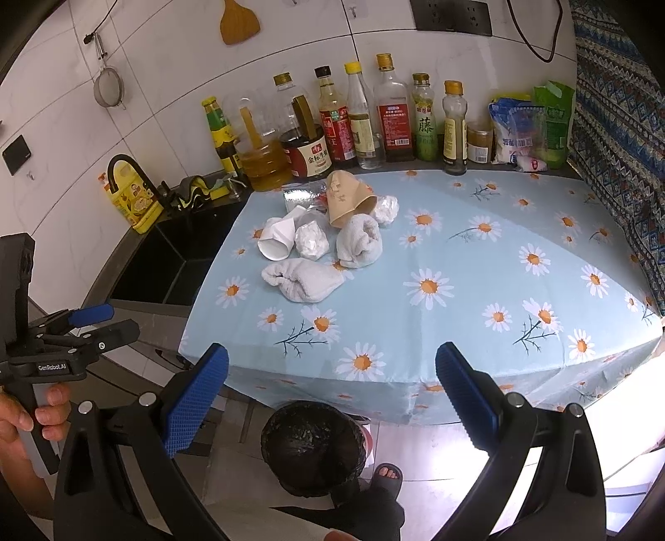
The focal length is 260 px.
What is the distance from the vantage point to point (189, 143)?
612 millimetres

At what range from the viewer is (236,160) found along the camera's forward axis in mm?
577

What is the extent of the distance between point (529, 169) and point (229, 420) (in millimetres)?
1519

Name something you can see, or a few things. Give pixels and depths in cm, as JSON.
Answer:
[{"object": "white cup", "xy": [277, 239], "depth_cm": 38.9}, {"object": "bin", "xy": [314, 447], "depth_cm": 61.6}]

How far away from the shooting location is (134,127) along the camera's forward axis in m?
0.548

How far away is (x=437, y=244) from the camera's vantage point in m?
0.364

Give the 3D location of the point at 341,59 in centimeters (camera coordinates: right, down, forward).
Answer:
(2.6, -46.5, 40.2)

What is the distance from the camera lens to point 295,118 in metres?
0.469

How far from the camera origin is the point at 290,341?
12.81 inches

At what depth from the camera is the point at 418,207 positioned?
1.387ft

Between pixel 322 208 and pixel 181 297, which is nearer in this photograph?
pixel 322 208

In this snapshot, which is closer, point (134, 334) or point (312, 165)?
point (134, 334)

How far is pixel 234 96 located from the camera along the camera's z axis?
0.491m

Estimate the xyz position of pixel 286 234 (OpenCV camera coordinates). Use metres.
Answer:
(-0.068, -0.066, 0.399)

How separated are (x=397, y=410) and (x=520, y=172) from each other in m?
0.577

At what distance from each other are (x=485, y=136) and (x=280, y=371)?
1.964 ft

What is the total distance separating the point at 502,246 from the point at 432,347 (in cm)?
20.5

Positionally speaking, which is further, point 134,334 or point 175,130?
point 175,130
